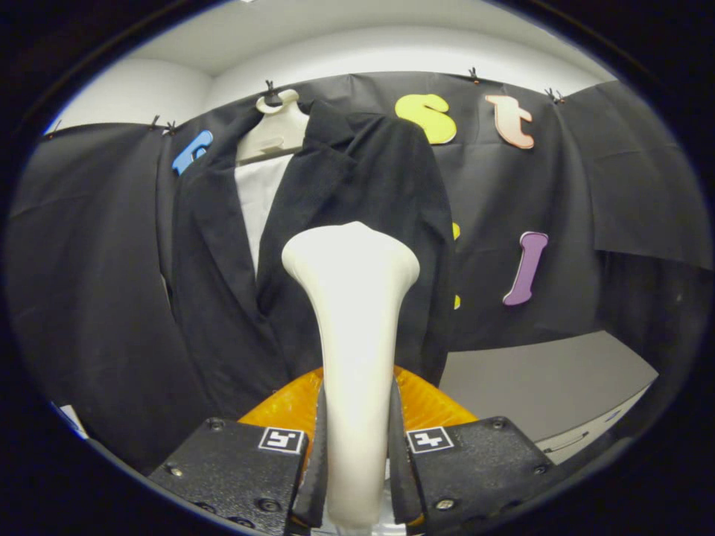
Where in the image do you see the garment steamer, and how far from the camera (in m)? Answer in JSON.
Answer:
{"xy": [352, 320], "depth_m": 0.118}

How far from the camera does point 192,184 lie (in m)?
0.25

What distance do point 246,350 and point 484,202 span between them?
0.75m

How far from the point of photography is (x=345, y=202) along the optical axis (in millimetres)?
252

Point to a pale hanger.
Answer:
(273, 130)

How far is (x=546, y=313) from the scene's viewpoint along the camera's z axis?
0.69 m

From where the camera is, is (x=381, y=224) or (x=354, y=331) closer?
(x=354, y=331)

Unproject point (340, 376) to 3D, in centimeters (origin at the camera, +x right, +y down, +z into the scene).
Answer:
(-0.9, 6.2, 10.8)

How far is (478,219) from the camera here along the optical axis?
2.169 feet

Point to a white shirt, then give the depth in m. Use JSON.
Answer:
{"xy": [260, 197], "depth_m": 0.264}

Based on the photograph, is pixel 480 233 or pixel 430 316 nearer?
pixel 430 316

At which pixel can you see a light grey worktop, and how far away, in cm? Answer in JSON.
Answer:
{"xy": [541, 394], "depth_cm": 26.4}

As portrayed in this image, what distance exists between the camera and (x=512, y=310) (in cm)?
71.5

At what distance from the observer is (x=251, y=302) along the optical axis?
257 millimetres

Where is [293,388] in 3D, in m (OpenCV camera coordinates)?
(-0.034, 0.072, 0.108)

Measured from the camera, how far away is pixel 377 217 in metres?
0.25

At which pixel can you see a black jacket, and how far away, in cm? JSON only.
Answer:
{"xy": [214, 298], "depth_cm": 27.1}

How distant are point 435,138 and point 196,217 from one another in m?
0.72

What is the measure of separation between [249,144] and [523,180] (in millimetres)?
805

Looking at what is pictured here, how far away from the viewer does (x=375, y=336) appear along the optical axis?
0.382ft

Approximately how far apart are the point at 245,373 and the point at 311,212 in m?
0.26

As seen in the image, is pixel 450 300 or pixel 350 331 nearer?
pixel 350 331
